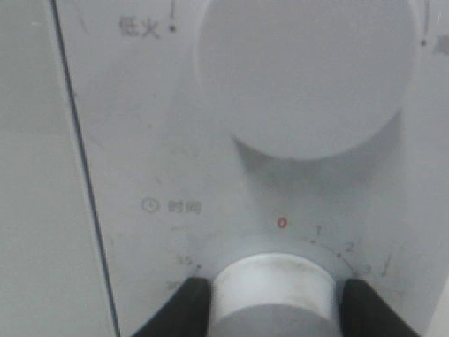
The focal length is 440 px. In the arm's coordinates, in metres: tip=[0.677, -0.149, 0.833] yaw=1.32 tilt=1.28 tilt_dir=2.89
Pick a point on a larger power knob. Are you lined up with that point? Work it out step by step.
Larger power knob: at (300, 72)
Going straight down, the gripper lands at: (274, 310)
Offset right in the image ≈ 0.003 m
Offset up in the image ≈ -0.007 m, ignoring height (the point only appears above the landing spot because of the viewpoint)
Image right, in the arm's axes = (cos(yaw), sin(yaw)) = (cos(1.32), sin(1.32)) = (0.248, 0.969)
Image up, in the arm's axes = (-sin(yaw), cos(yaw)) = (-0.969, 0.248)
Move = offset right * image right + offset up * image up = 0.003 * (0.248, 0.969) + (-0.007) * (-0.969, 0.248) = (0.008, 0.001) m
Goal = tip + move = (0.677, -0.149) + (0.008, 0.001) = (0.685, -0.148) m
Length of the move = sqrt(0.008^2 + 0.001^2) = 0.008 m
Lined up (within 0.02 m)? 0.008 < 0.02, so yes
